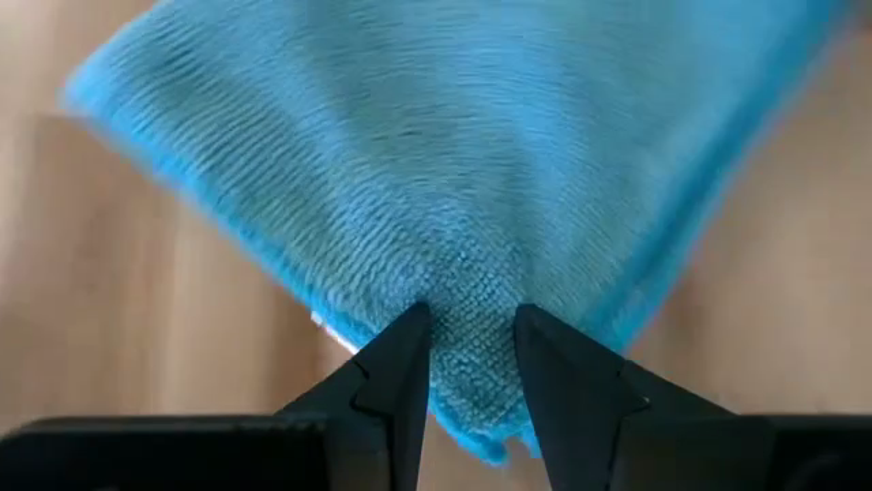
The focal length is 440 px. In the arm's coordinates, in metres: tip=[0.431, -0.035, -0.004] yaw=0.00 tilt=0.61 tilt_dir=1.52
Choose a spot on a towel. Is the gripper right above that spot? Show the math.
Towel: pixel (458, 154)
Where the gripper would land: (480, 326)
Error right in the picture ≈ -0.006 m
Error up in the picture ≈ 0.042 m
Picture right, in the arm's axes = (cos(yaw), sin(yaw)) = (cos(0.00), sin(0.00)) = (1.000, 0.000)
Picture up, in the arm's axes = (-sin(yaw), cos(yaw)) = (0.000, 1.000)
Move = error right × picture right + error up × picture up = -0.006 × (1.000, 0.000) + 0.042 × (0.000, 1.000) = (-0.006, 0.042) m
Target = tip + move = (0.431, -0.035) + (-0.006, 0.042) = (0.425, 0.007) m
Distance to move = √((-0.006)² + 0.042²) = 0.042 m
Lined up (within 0.02 m)? 0.042 ≥ 0.02, so no
